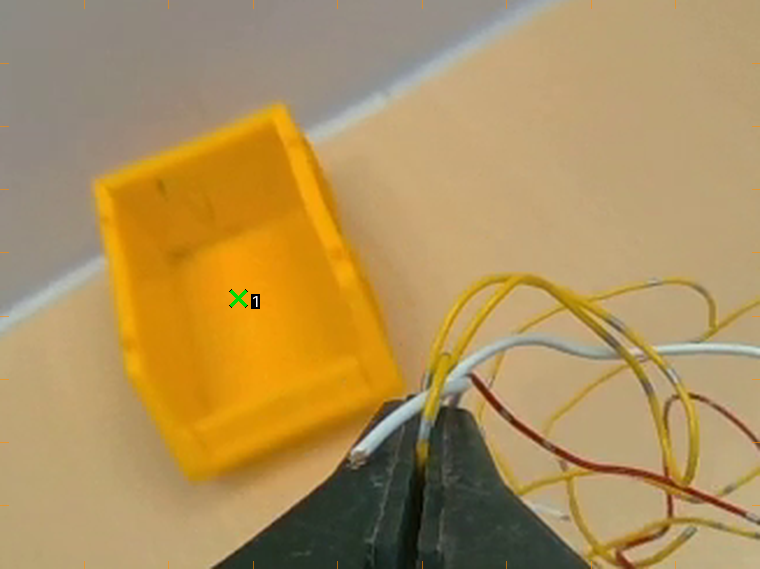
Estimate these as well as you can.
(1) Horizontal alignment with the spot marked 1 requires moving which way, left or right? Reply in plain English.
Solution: To bring the tool in line with the spot marked 1, nudge it left.
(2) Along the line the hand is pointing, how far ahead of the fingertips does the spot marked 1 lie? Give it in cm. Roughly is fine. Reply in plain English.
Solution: For the fingertips to be even with the spot marked 1, the arm must advance 28 cm.
